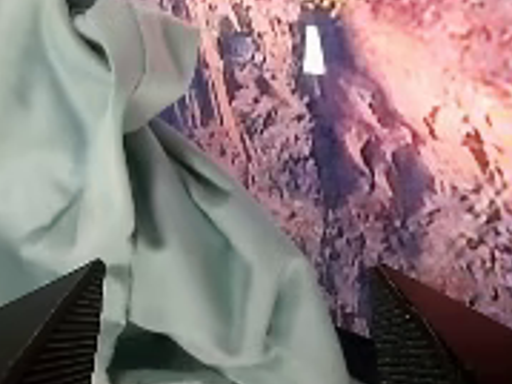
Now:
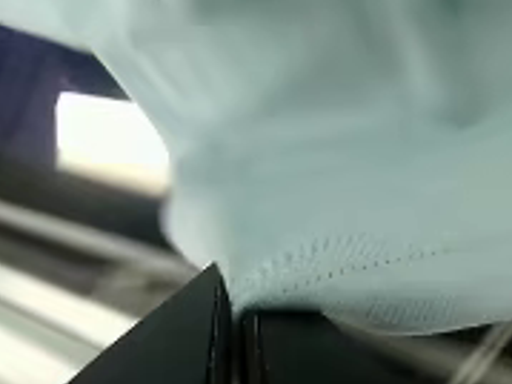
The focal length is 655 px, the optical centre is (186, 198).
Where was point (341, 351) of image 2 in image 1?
on the gripper
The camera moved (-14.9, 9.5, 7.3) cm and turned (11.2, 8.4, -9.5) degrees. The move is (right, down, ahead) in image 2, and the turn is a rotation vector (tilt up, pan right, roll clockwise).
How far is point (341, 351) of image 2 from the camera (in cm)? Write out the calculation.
In image 1: it moves with the camera, so can't triangulate
Depth ≈ 12.1 cm
